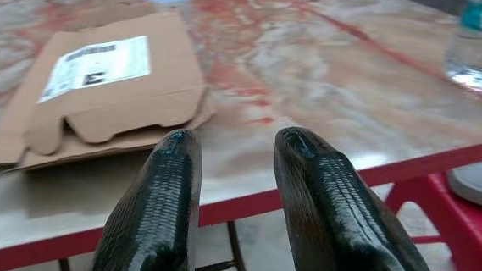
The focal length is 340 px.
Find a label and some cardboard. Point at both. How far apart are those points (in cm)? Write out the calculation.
Label: at (106, 63), depth ≈ 33.8 cm
Cardboard: at (124, 115), depth ≈ 25.2 cm
Difference in the image plane ≈ 6.5 cm
Depth difference = 33.8 − 25.2 = 8.6 cm
Straight-line distance = √(difference in the image plane² + depth difference²) = √(6.5² + 8.6²) = 10.8 cm
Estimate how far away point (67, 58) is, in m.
0.367
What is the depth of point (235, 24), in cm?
45.9
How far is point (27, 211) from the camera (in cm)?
20.5
